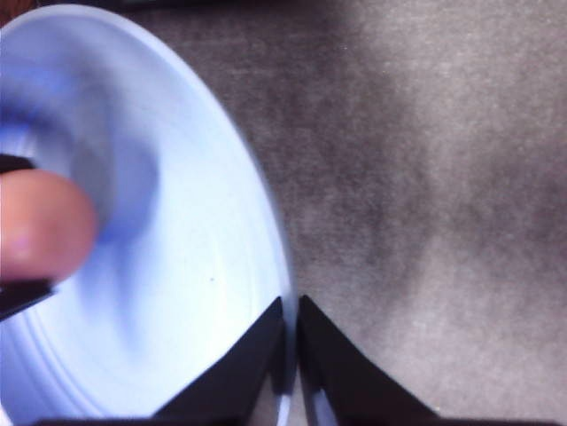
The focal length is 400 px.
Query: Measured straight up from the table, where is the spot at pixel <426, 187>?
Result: 0.0 inches
